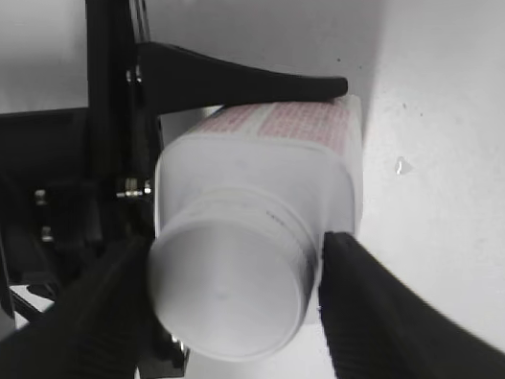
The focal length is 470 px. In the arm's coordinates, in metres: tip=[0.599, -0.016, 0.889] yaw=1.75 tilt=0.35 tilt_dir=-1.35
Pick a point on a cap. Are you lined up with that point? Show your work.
Cap: pixel (230, 289)
Spot straight below the gripper: (236, 269)
Error right in the image ≈ 0.004 m
Error up in the image ≈ 0.006 m (as if seen from straight overhead; perspective puts the point's pixel below the landing spot)
Image right, in the arm's axes = (cos(yaw), sin(yaw)) = (cos(1.75), sin(1.75)) = (-0.178, 0.984)
Image up, in the arm's axes = (-sin(yaw), cos(yaw)) = (-0.984, -0.178)
Move = error right × image right + error up × image up = 0.004 × (-0.178, 0.984) + 0.006 × (-0.984, -0.178) = (-0.007, 0.003) m
Target = tip + move = (0.599, -0.016) + (-0.007, 0.003) = (0.592, -0.013) m
Distance to move = √((-0.007)² + 0.003²) = 0.008 m
Lined up (within 0.02 m)? 0.008 < 0.02, so yes
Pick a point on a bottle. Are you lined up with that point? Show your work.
Bottle: pixel (267, 163)
Spot straight below the gripper: (236, 269)
Error right in the image ≈ 0.004 m
Error up in the image ≈ 0.025 m
Image right, in the arm's axes = (cos(yaw), sin(yaw)) = (cos(1.75), sin(1.75)) = (-0.178, 0.984)
Image up, in the arm's axes = (-sin(yaw), cos(yaw)) = (-0.984, -0.178)
Move = error right × image right + error up × image up = 0.004 × (-0.178, 0.984) + 0.025 × (-0.984, -0.178) = (-0.025, -0.001) m
Target = tip + move = (0.599, -0.016) + (-0.025, -0.001) = (0.574, -0.017) m
Distance to move = √((-0.025)² + (-0.001)²) = 0.025 m
Lined up (within 0.02 m)? 0.025 ≥ 0.02, so no
